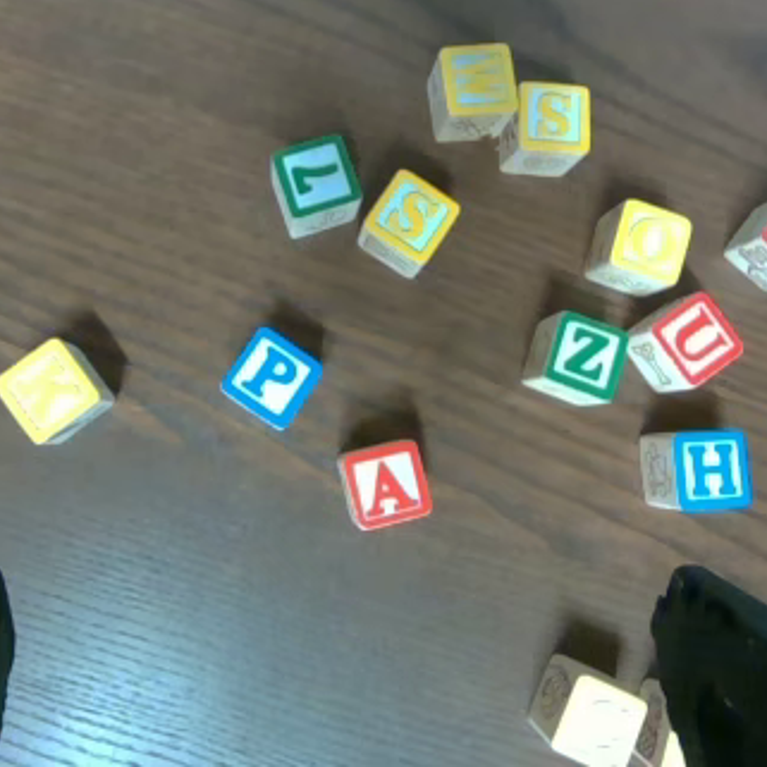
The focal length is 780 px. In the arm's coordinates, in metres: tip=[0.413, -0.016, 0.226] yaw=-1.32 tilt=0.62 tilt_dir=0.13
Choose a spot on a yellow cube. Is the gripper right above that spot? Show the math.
Yellow cube: at (409, 221)
Going straight down, the gripper lands at: (275, 506)
Gap right in the image ≈ 0.050 m
Gap up in the image ≈ 0.115 m
Image right, in the arm's axes = (cos(yaw), sin(yaw)) = (cos(-1.32), sin(-1.32)) = (0.248, -0.969)
Image up, in the arm's axes = (-sin(yaw), cos(yaw)) = (0.969, 0.248)
Move = gap right × image right + gap up × image up = 0.050 × (0.248, -0.969) + 0.115 × (0.969, 0.248) = (0.124, -0.020) m
Goal = tip + move = (0.413, -0.016) + (0.124, -0.020) = (0.537, -0.036) m
Length of the move = √(0.124² + (-0.020)²) = 0.126 m
Lined up (within 0.02 m)? 0.126 ≥ 0.02, so no
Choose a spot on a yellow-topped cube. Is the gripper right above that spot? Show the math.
Yellow-topped cube: at (474, 89)
Going straight down, the gripper lands at: (275, 506)
Gap right in the image ≈ 0.077 m
Gap up in the image ≈ 0.172 m
Image right, in the arm's axes = (cos(yaw), sin(yaw)) = (cos(-1.32), sin(-1.32)) = (0.248, -0.969)
Image up, in the arm's axes = (-sin(yaw), cos(yaw)) = (0.969, 0.248)
Move = gap right × image right + gap up × image up = 0.077 × (0.248, -0.969) + 0.172 × (0.969, 0.248) = (0.186, -0.032) m
Goal = tip + move = (0.413, -0.016) + (0.186, -0.032) = (0.599, -0.048) m
Length of the move = √(0.186² + (-0.032)²) = 0.189 m
Lined up (within 0.02 m)? 0.189 ≥ 0.02, so no
